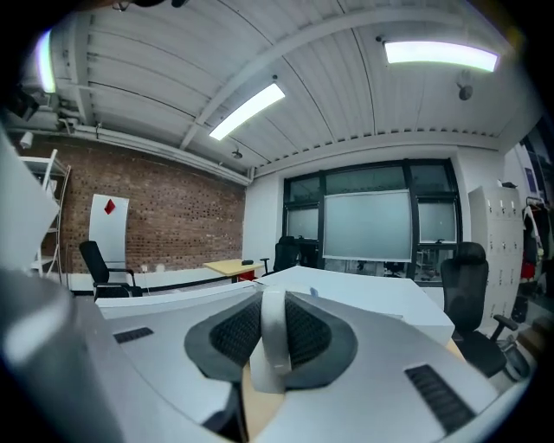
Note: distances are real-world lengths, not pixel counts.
Q: Measure the spot at column 391, row 165 to the spot at column 260, row 181, straight line. A rough figure will do.
A: My estimate is 3.0 m.
Q: Is distance camera to the spot at column 310, row 284 smaller than 0.8 m? Yes or no?
A: Yes.
Q: Depth ordering question: the spot at column 296, row 245 in front of the spot at column 231, row 259 relative to the camera? Yes or no?
A: Yes.
Q: checking depth order, the spot at column 157, row 233 or the spot at column 233, row 191 nearer the camera?
A: The spot at column 157, row 233 is closer.
Q: What depth would a depth sensor at the camera report for the spot at column 391, row 165? A rough figure will do.
A: 1.9 m, roughly.
Q: In this picture, how far from the camera is the spot at column 260, row 181? A rough figure will do.
A: The spot at column 260, row 181 sits about 3.4 m away.
Q: Between the spot at column 233, row 191 and the spot at column 157, row 233, how far is it? A rough figure will do.
A: I get 2.0 m.
